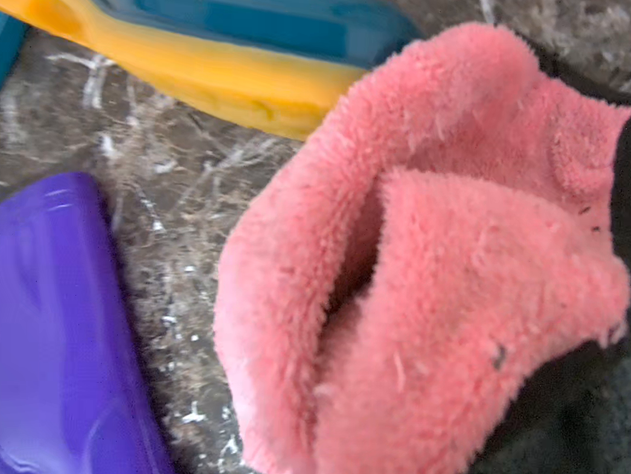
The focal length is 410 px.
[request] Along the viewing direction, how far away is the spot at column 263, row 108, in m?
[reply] 0.122 m or so.
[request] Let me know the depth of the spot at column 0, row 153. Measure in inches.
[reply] Looks like 12.7 in.
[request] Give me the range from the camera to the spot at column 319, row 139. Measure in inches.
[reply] Around 3.4 in.
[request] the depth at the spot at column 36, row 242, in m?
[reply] About 0.266 m.
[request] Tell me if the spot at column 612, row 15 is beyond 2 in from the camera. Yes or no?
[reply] Yes.
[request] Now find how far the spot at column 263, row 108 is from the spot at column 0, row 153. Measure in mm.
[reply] Best guess: 284 mm.
